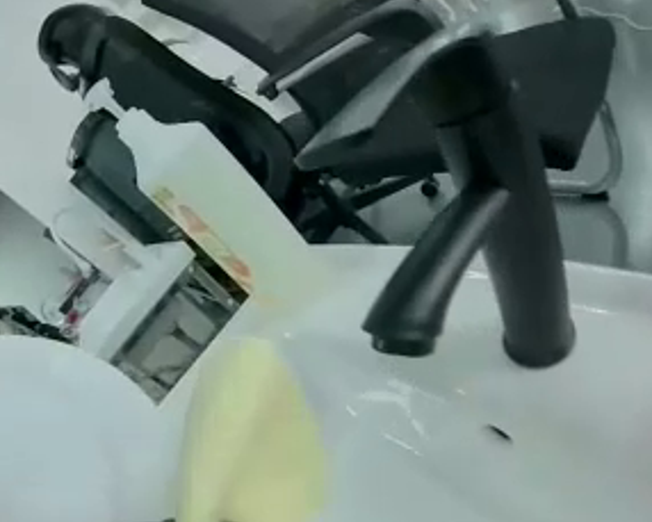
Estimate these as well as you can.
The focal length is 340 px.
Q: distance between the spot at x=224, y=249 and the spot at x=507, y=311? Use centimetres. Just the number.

25.3

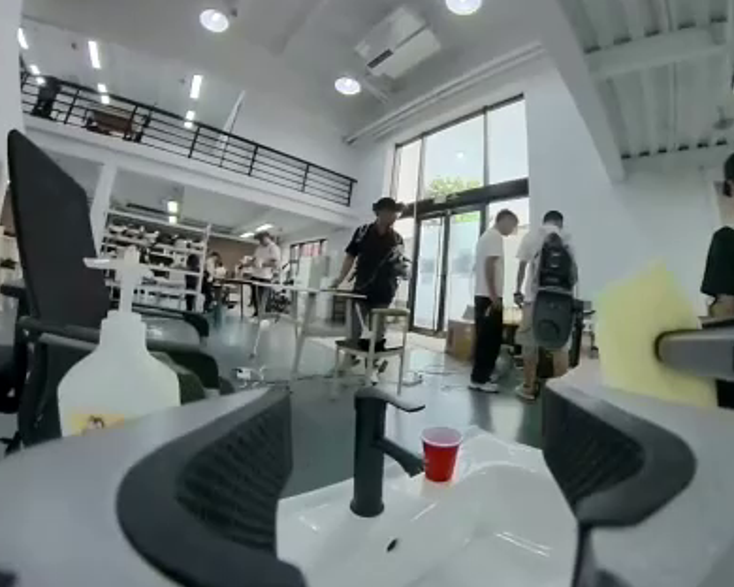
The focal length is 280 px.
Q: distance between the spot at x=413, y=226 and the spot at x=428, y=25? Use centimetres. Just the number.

379.9

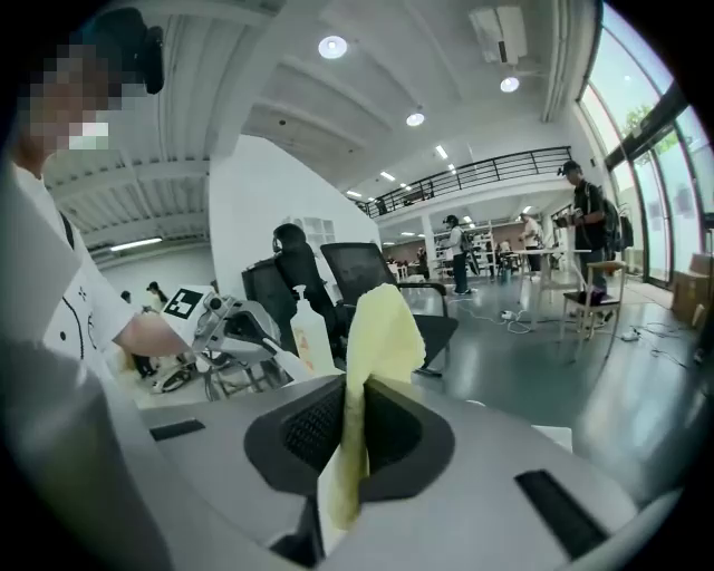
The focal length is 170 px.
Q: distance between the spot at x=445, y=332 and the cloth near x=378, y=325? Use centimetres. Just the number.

81.8

